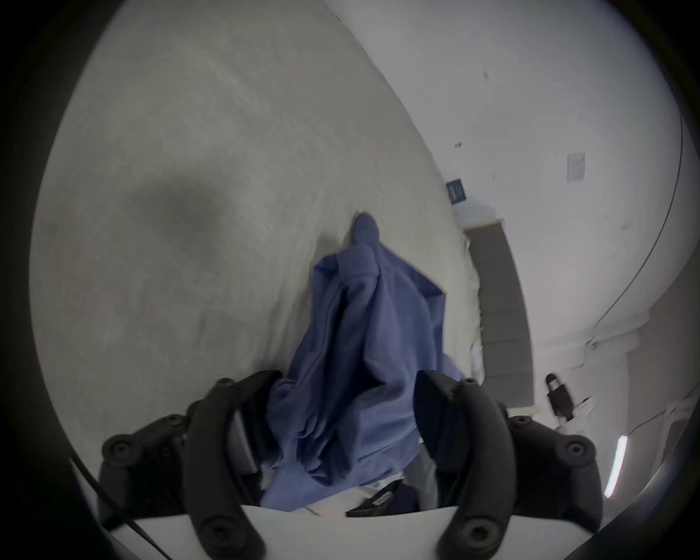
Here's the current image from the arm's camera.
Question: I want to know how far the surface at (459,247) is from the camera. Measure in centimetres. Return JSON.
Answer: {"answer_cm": 85.2}

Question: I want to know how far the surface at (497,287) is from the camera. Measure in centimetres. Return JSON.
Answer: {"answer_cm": 95.4}

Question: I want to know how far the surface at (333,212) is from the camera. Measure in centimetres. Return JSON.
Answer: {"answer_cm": 16.2}

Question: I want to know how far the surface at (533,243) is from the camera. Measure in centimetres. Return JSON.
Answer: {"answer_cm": 129.7}

